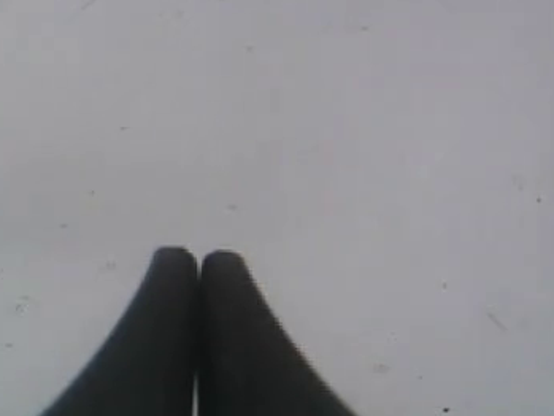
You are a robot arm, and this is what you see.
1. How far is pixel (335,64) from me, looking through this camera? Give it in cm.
29.5 cm
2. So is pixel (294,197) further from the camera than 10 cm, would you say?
Yes
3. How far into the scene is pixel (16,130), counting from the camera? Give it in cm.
29.2 cm
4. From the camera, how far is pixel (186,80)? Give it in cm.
29.5 cm
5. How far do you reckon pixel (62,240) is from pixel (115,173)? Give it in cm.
3.1 cm
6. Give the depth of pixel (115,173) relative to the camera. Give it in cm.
28.8 cm
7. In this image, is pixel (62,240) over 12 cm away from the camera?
Yes
